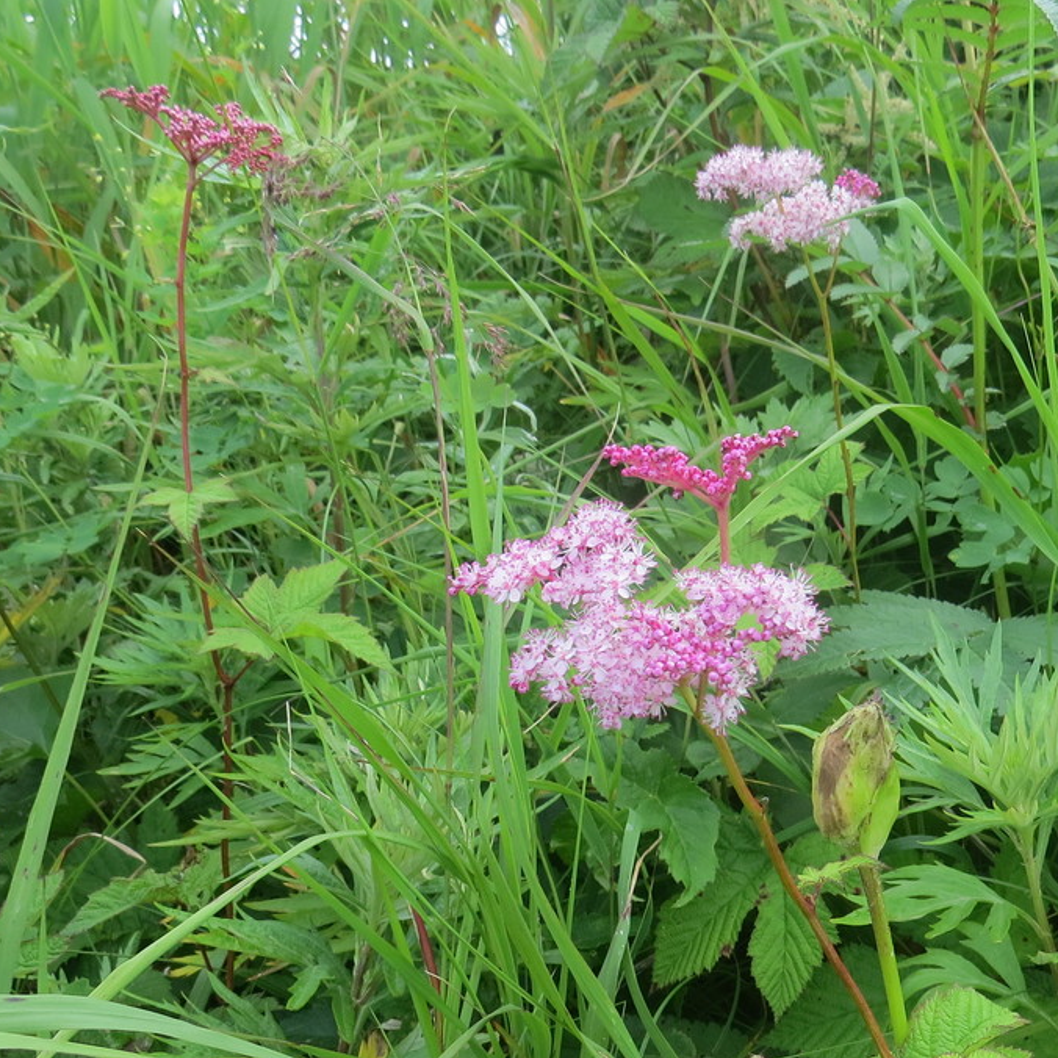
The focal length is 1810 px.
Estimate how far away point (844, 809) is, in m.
0.48
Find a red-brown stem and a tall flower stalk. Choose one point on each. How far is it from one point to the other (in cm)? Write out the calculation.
Red-brown stem: pixel (188, 509), depth ≈ 73.3 cm
Tall flower stalk: pixel (244, 158), depth ≈ 78.0 cm
Difference across the image ≈ 15.3 cm
Depth difference = 78.0 - 73.3 = 4.7 cm
Distance = sqrt(difference across the image^2 + depth difference^2) = sqrt(15.3^2 + 4.7^2) = 16.0 cm
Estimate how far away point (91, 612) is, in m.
0.89
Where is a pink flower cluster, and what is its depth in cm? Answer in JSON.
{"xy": [636, 629], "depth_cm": 53.9}
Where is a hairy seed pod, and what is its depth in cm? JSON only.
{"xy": [858, 780], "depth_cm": 48.4}
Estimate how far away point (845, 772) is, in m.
0.48
